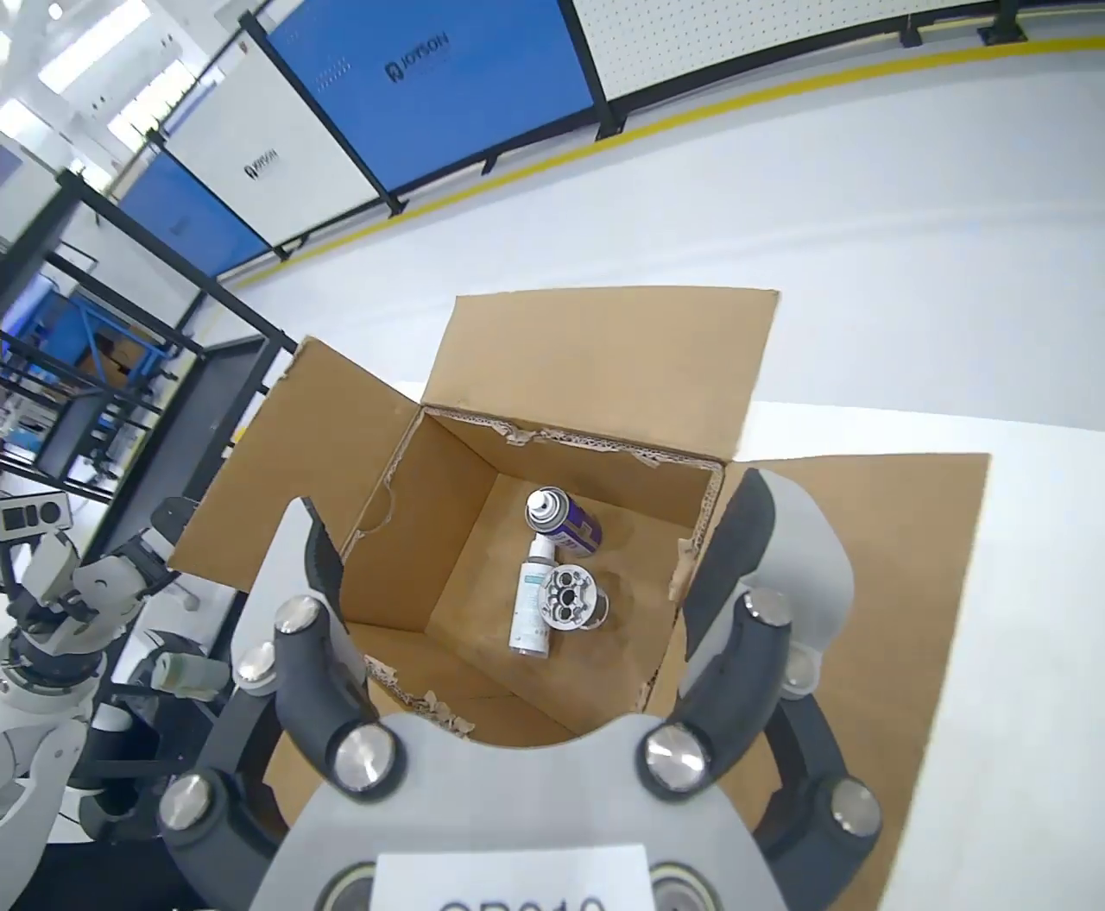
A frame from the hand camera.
The estimated width of the can at pixel x=561, y=518 is 0.041 metres.
The estimated depth of the can at pixel x=561, y=518 from the camera is 0.359 metres.
